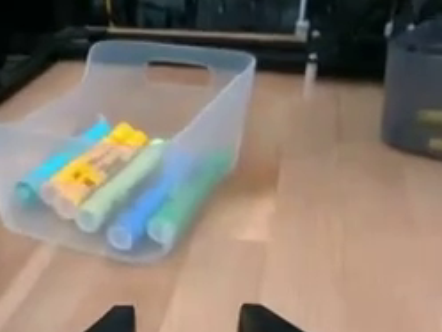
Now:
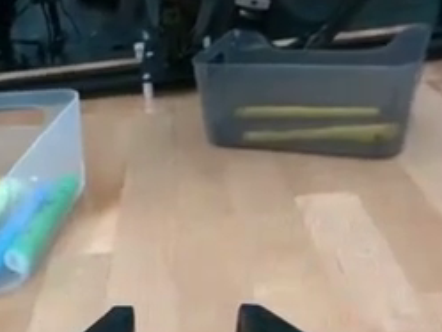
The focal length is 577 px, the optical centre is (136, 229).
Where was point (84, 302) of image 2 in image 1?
[233, 293]
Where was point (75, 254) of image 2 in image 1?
[225, 237]
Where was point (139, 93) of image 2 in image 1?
[300, 74]
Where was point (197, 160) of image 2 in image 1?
[368, 160]
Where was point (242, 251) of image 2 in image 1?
[424, 275]
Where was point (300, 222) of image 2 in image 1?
out of view
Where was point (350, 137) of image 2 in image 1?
out of view
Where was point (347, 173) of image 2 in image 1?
out of view
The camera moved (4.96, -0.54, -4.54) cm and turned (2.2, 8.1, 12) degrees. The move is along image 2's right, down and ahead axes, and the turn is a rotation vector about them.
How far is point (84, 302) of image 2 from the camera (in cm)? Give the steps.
Match in image 1: (233, 293)
Lens distortion: small
With the camera's turn undone = (233, 293) rotated by (-2.2, -8.1, -12) degrees = (165, 301)
Parallax in x = 165 − 84 = 81 px
Pixels from centre = 165 − 136 = 29 px
Depth = (focal length × move right − pixels from centre × move ahead) / parallax = (577 × 4.96 − 29 × (-4.54)) / 81 = (2861.92 − (-131.66)) / 81 = 2993.58 / 81 = 37.0 cm
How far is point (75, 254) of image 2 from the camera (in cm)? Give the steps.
Match in image 1: (225, 237)
Lens distortion: small
With the camera's turn undone = (225, 237) rotated by (-2.2, -8.1, -12) degrees = (145, 249)
Parallax in x = 145 − 75 = 70 px
Pixels from centre = 145 − 136 = 9 px
Depth = (focal length × move right − pixels from centre × move ahead) / parallax = (577 × 4.96 − 9 × (-4.54)) / 70 = (2861.92 − (-40.86)) / 70 = 2902.78 / 70 = 41.5 cm
